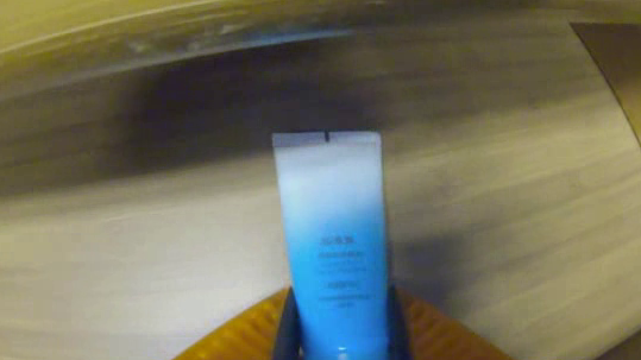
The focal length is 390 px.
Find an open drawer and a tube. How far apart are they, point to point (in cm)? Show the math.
Open drawer: at (53, 245), depth ≈ 14.2 cm
Tube: at (333, 245), depth ≈ 13.2 cm
Gap in the image plane ≈ 13.7 cm
Depth gap = 14.2 − 13.2 = 1.0 cm
Total distance = √(gap in the image plane² + depth gap²) = √(13.7² + 1.0²) = 13.7 cm
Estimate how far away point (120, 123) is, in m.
0.164
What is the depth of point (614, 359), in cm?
13.5
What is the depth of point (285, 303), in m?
0.132
